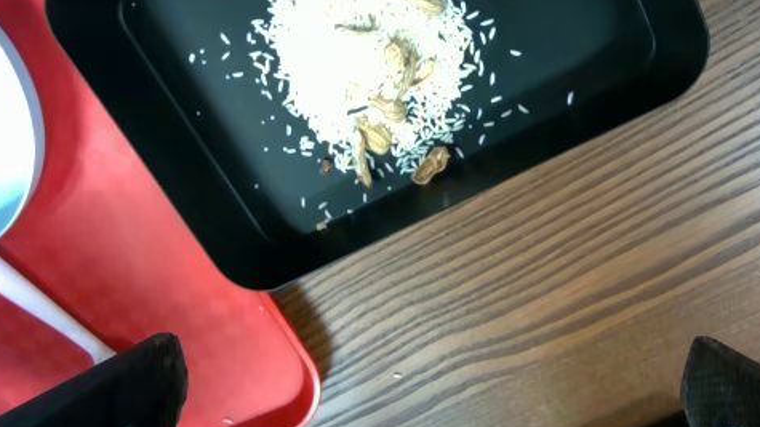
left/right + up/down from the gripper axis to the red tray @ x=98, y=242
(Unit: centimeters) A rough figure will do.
21 centimeters left, 10 centimeters down.

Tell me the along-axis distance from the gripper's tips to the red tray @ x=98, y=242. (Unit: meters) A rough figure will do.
Approximately 0.20 meters.

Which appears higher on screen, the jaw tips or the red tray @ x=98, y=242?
The red tray @ x=98, y=242.

